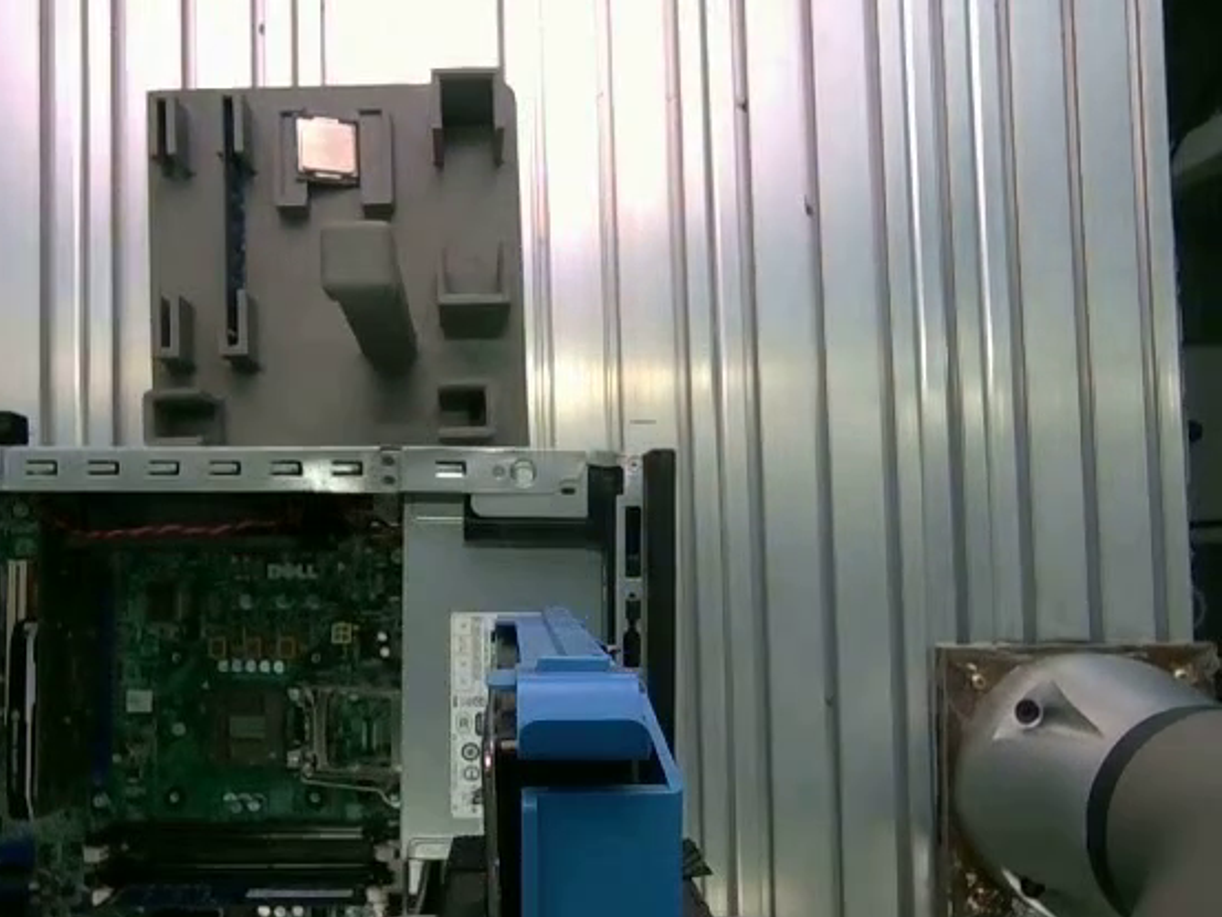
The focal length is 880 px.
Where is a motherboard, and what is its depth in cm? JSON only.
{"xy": [173, 763], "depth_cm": 46.7}
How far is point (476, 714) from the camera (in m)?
0.335
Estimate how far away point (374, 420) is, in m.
0.490
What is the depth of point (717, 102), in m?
0.512
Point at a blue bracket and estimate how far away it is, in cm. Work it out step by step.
Position in the image: (599, 845)
Endpoints: (519, 809), (682, 792)
Apparent span = sqrt((682 - 519)^2 + (809 - 792)^2) = 164 px
Real span ≈ 2.1 cm
Depth = focal length * real span / apparent span = 880 * 2.1 / 164 = 11.3 cm
